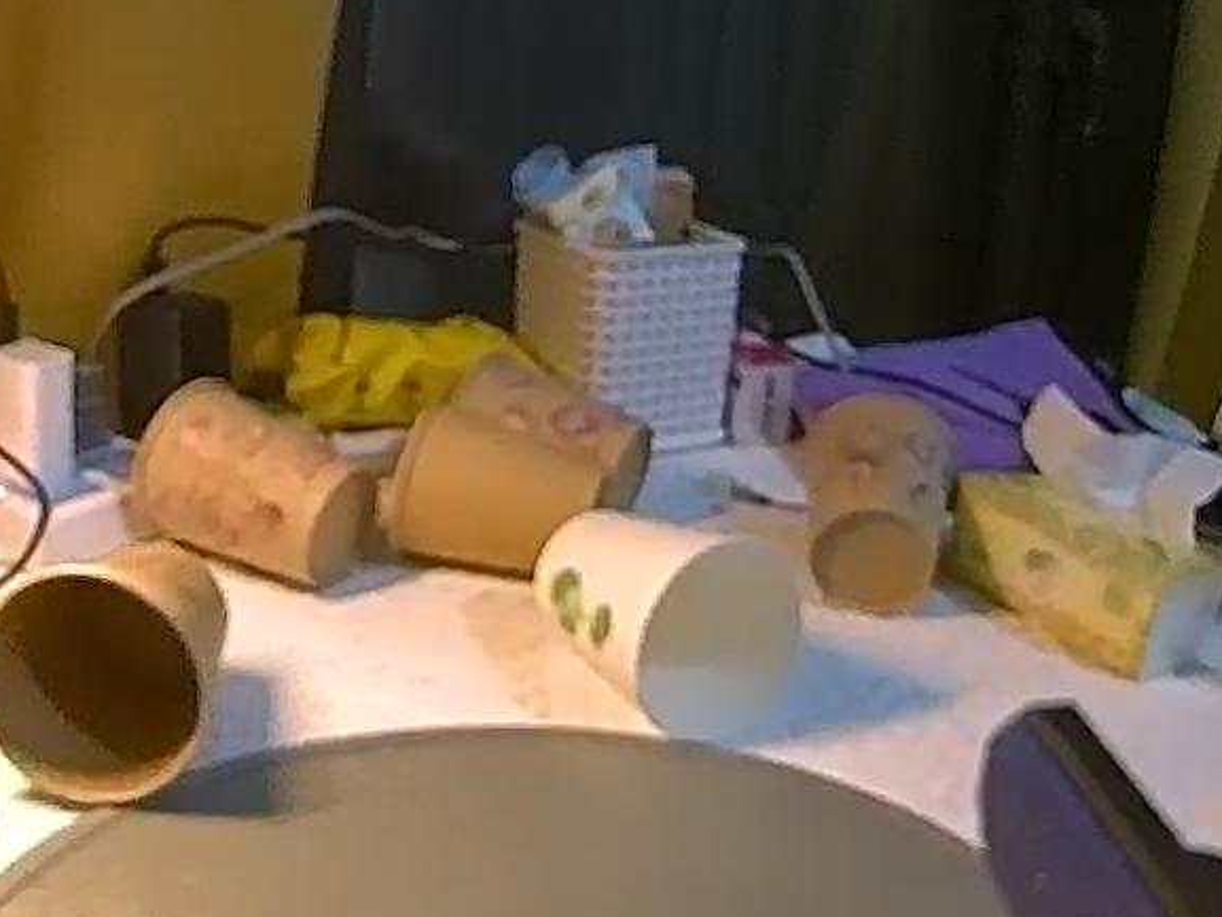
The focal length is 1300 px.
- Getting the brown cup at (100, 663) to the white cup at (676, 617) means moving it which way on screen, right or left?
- right
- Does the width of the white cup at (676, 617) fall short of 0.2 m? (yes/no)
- yes
